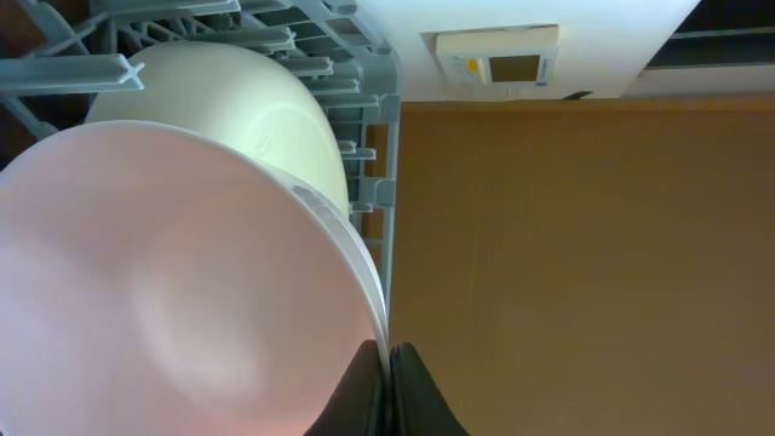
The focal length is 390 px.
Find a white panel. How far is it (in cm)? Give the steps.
Position in the image: (499, 55)
Edges: (442, 69), (554, 60)
Size in pixels = sqrt((554 - 442)^2 + (69 - 60)^2) = 112 px
Actual size ≈ 12.0 cm
Depth = focal length * actual size / size in pixels = 390 * 12.0 / 112 = 41.8 cm
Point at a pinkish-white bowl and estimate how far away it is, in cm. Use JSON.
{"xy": [183, 304], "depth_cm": 14.2}
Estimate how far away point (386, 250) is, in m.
0.448
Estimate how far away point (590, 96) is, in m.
0.566
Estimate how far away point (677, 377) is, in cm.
54.9
